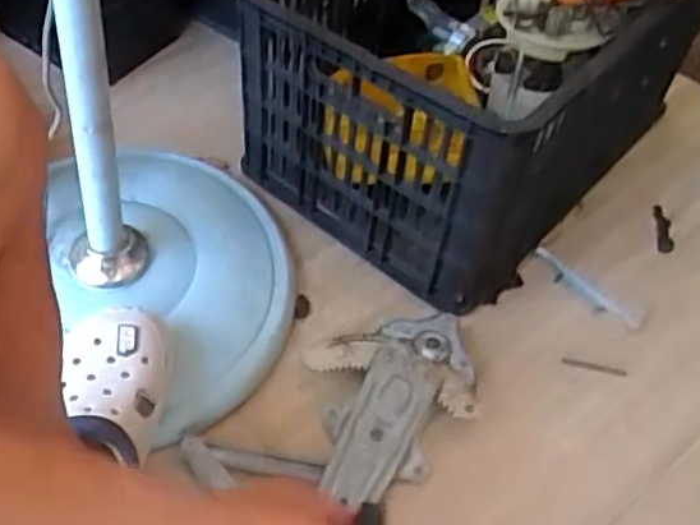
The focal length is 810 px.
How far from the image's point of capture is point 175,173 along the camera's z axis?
0.928 meters

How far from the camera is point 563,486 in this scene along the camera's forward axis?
798 millimetres

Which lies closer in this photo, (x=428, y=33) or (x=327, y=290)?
(x=327, y=290)

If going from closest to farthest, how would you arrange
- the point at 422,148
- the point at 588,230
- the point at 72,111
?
1. the point at 72,111
2. the point at 422,148
3. the point at 588,230

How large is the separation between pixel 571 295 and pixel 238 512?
2.014 feet

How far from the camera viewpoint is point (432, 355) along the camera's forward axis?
2.715 feet

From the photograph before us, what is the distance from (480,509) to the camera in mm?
775

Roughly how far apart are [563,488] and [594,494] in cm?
2.5

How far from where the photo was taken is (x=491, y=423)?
822 mm

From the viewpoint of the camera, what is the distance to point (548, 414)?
0.837 m

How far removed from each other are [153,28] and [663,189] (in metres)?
0.663

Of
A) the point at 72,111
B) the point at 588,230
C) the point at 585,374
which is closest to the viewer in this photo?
the point at 72,111

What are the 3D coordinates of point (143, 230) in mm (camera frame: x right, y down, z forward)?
(-228, -36, 868)

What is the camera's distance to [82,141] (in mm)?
670

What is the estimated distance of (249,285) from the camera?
0.843 meters

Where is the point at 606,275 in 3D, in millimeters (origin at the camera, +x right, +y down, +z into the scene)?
(263, 6, 961)

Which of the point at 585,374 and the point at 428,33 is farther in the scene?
the point at 428,33

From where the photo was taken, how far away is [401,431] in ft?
2.568

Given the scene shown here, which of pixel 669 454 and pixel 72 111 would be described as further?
pixel 669 454

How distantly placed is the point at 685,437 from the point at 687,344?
0.106 meters

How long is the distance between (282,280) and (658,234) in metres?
0.425

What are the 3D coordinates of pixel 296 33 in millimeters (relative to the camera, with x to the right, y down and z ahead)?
(-52, -223, 769)

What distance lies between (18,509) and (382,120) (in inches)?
21.02
